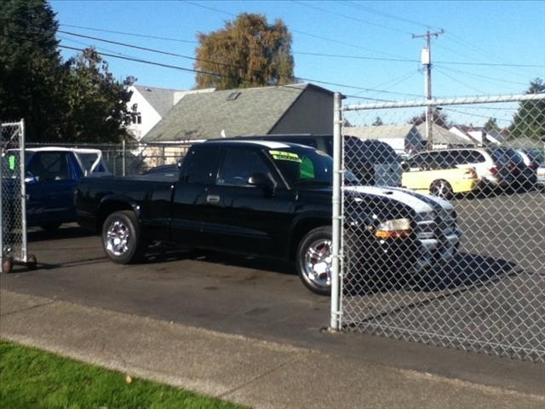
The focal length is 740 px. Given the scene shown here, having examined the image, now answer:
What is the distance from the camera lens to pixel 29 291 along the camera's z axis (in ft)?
29.3

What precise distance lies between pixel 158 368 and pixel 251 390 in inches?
36.5

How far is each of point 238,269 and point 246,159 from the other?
65.7 inches

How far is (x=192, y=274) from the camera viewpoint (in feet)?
32.9

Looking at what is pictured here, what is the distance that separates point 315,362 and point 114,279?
4477mm

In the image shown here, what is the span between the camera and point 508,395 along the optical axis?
5207 millimetres

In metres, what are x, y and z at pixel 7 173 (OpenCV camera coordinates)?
(-4.48, -0.53, 12.49)

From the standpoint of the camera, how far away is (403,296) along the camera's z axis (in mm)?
8172

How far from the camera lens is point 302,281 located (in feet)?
28.1

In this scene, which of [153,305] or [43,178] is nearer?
[153,305]

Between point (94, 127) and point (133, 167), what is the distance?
1224cm

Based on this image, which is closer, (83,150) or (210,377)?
(210,377)

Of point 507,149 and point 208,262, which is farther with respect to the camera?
point 208,262

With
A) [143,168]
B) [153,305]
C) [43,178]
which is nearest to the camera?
[153,305]

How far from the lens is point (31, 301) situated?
8.43 m

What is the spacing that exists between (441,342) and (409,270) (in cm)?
155

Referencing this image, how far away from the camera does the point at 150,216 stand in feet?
33.6

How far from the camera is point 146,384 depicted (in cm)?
554

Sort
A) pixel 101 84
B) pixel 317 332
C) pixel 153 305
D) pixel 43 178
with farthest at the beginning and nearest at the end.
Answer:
1. pixel 101 84
2. pixel 43 178
3. pixel 153 305
4. pixel 317 332

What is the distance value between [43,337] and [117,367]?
1.30 m

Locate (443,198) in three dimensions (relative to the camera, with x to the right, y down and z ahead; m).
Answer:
(2.08, -0.08, 9.02)

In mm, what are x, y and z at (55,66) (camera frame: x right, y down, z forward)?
(-10784, -6885, 36781)

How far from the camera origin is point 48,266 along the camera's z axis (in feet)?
34.9
